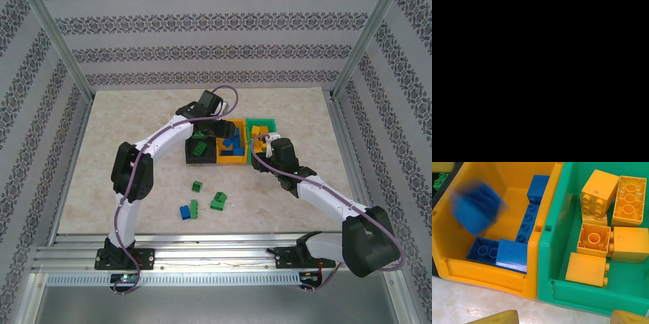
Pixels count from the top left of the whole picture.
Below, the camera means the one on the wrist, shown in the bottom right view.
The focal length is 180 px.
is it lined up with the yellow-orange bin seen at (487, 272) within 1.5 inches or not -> no
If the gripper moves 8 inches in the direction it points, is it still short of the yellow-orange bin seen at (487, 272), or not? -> no
